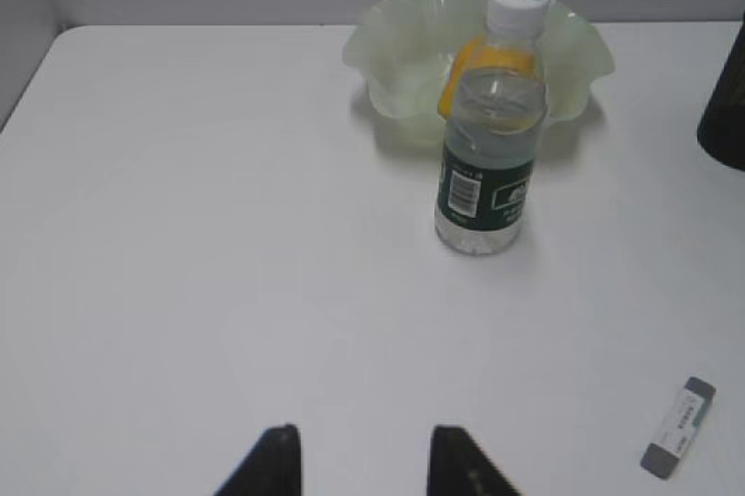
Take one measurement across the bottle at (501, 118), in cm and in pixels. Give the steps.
True span ≈ 5.4 cm
Opposite edges: (449, 113), (542, 122)
Span in pixels = √((542 − 449)² + (122 − 113)²) = 93 px
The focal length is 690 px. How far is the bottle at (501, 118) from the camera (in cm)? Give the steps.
Distance = focal length × true span ÷ span in pixels = 690 × 5.4 ÷ 93 = 40.1 cm
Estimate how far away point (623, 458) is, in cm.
37.3
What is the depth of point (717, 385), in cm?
40.3
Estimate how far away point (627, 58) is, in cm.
63.2
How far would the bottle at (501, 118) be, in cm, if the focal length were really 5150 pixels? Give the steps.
Distance = focal length × true span ÷ span in pixels = 5150 × 5.4 ÷ 93 = 299.0 cm
